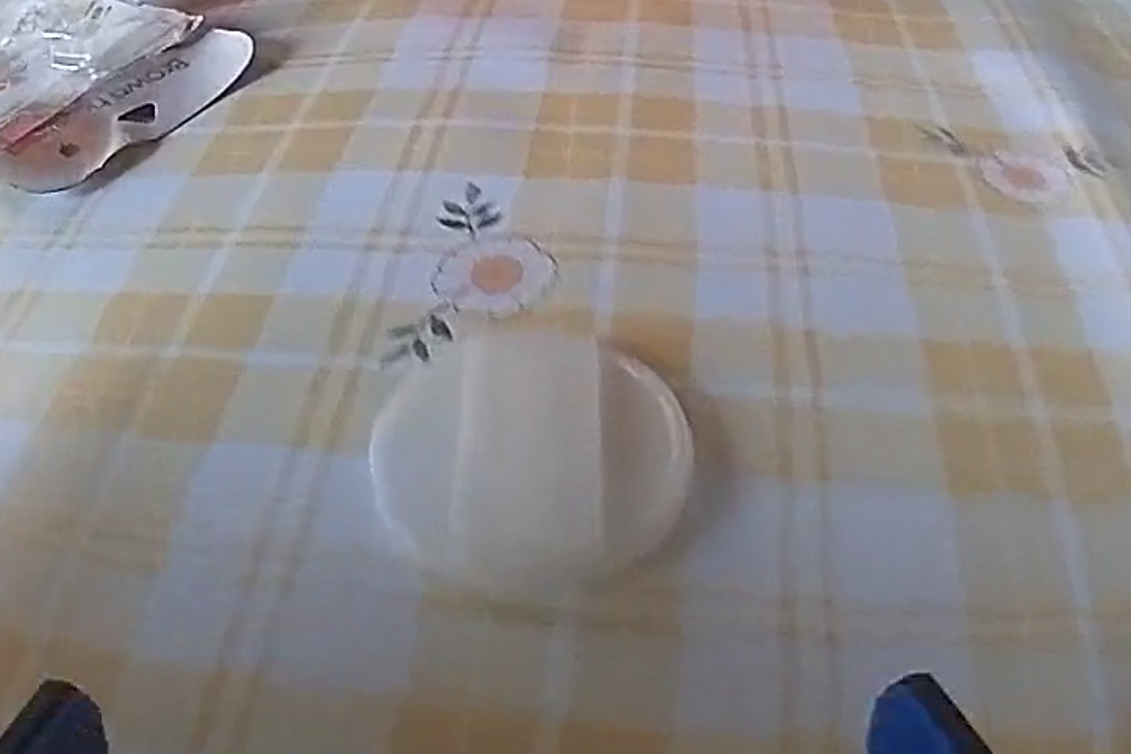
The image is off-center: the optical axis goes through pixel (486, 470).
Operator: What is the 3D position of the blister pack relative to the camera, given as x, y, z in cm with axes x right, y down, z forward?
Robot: (-15.8, -11.3, 30.8)
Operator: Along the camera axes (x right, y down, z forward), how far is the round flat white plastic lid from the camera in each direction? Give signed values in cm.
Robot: (0.7, 1.0, 19.9)
